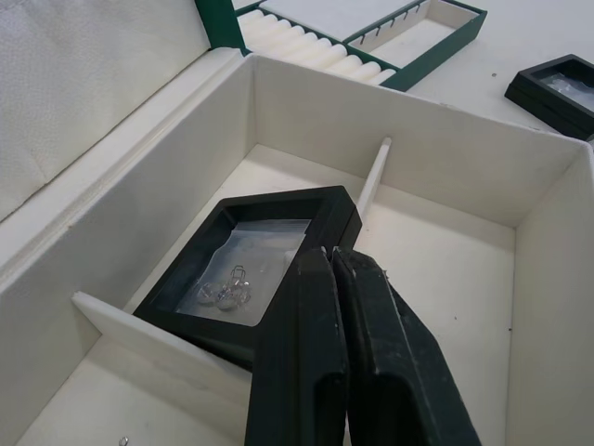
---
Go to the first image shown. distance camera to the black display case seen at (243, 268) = 0.147m
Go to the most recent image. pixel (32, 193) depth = 0.121m
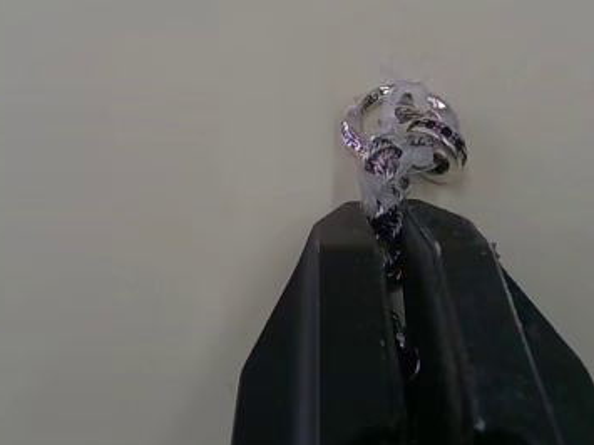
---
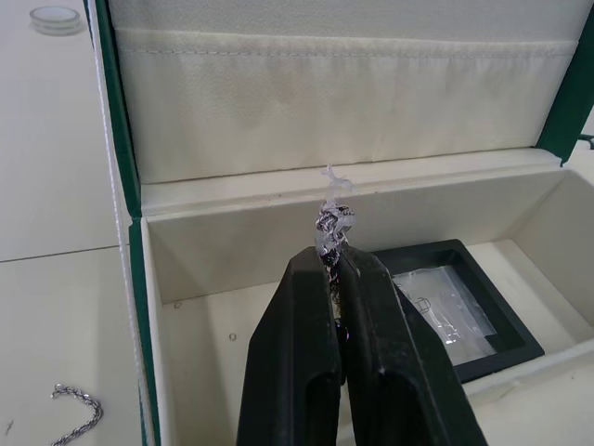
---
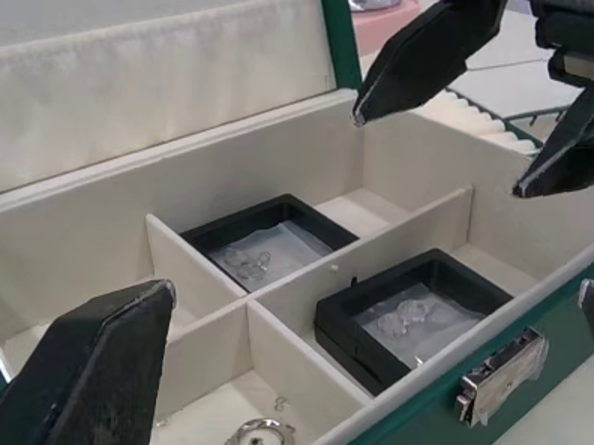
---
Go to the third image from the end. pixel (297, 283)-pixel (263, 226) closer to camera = pixel (297, 283)
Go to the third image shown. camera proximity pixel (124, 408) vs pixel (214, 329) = pixel (124, 408)
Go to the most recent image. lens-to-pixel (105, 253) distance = 0.262m
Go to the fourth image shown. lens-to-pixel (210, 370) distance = 0.214m
